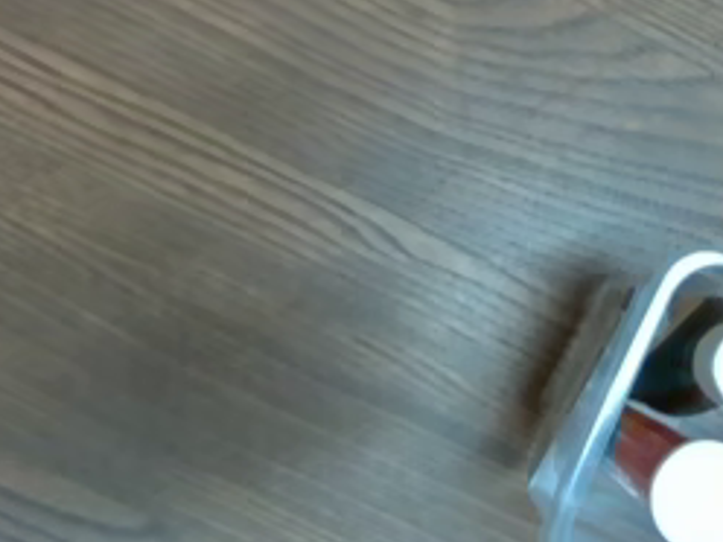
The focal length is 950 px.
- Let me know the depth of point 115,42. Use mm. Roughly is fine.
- That's 410 mm.
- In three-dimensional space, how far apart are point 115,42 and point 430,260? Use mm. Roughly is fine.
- I'd say 164 mm.
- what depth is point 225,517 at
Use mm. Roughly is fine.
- It's roughly 414 mm from the lens.
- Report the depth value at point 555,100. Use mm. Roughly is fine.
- I'd say 416 mm.
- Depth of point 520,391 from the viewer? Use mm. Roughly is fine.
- Roughly 417 mm from the viewpoint.
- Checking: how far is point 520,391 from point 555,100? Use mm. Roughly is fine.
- My estimate is 131 mm.
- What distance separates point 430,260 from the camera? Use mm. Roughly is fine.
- I'd estimate 415 mm.
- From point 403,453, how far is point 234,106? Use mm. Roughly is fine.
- About 167 mm, straight-line.
